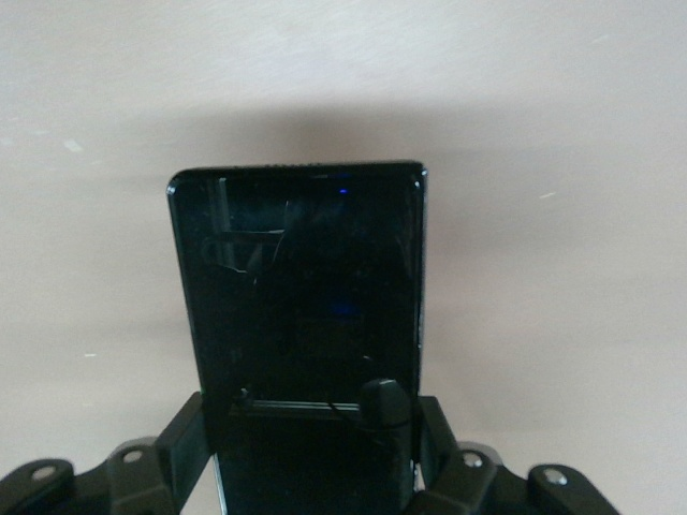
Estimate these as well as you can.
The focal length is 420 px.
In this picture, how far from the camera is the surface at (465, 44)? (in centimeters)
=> 16.5 centimeters
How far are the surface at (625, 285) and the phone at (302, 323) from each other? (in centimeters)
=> 17.4 centimeters
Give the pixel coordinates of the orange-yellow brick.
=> not in view
